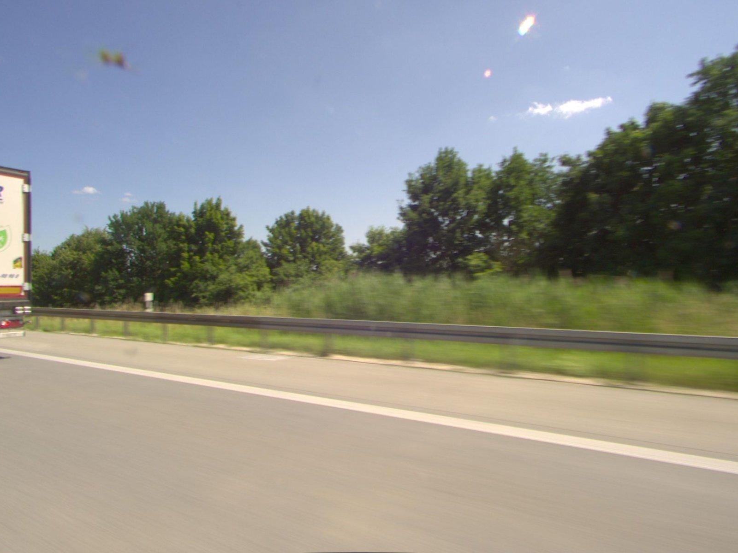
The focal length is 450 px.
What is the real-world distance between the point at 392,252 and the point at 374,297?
2607 centimetres

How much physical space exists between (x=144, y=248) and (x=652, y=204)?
4299cm

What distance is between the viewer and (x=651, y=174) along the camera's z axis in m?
27.7

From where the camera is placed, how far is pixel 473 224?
3405 cm

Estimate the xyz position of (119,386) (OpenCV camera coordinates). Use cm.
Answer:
(-383, 163, 682)

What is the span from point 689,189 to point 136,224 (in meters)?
49.1

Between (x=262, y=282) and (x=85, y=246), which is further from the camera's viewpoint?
(x=85, y=246)

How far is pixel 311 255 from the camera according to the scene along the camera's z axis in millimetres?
39851

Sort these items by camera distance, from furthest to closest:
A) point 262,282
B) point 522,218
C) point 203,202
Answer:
point 203,202 → point 262,282 → point 522,218

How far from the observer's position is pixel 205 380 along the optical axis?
7.65m

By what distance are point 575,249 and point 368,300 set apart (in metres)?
20.2

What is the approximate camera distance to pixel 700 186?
2530 cm

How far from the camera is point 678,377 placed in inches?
298

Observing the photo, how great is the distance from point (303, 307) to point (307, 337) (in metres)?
2.29

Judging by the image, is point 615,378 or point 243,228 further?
point 243,228

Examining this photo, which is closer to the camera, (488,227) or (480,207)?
(480,207)

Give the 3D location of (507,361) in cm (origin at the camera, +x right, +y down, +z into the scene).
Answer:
(265, 158, 877)

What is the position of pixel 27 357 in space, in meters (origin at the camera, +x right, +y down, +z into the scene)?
(-7.42, 1.69, 9.63)

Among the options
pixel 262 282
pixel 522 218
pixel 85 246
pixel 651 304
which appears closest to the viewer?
pixel 651 304

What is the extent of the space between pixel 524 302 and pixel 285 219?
3473cm

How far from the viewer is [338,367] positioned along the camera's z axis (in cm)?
848

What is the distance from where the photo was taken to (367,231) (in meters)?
39.8

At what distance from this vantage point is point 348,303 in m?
13.6
